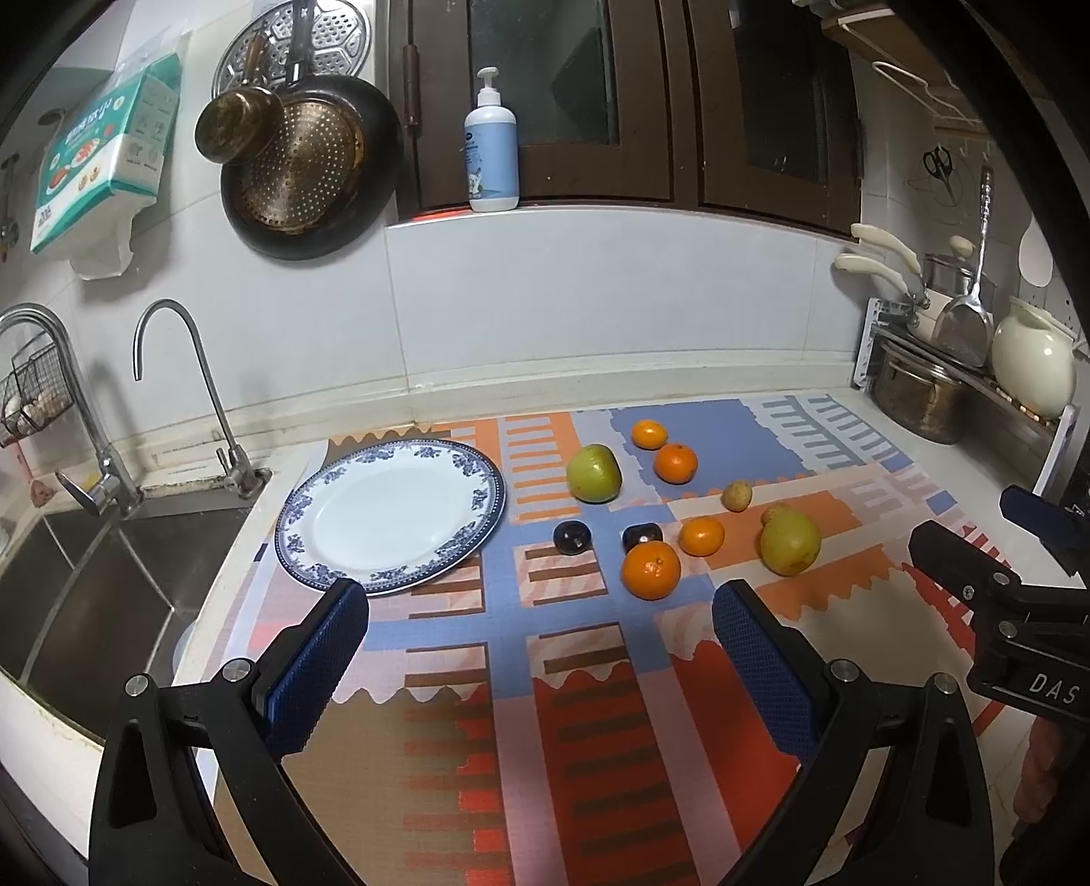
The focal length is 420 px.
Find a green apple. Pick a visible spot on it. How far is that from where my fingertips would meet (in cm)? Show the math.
Where the fingertips would meet: at (539, 572), depth ≈ 13.1 cm
Green apple: at (592, 471), depth ≈ 34.3 cm
Ahead = object depth − fingertip depth = 34.3 − 13.1 = 21.2 cm
Right of the fingertips ≈ 4.3 cm
Down from the fingertips ≈ -2.7 cm
Distance = √(ahead² + right² + down²) = √(21.2² + 4.3² + (-2.7)²) = 21.8 cm
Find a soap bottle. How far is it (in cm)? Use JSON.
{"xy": [490, 127], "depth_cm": 34.9}
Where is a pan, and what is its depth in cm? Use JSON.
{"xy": [323, 180], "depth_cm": 31.2}
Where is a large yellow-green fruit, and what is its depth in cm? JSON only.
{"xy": [792, 536], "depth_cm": 25.9}
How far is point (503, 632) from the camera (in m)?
0.26
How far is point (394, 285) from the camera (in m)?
0.43
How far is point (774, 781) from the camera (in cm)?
15.0
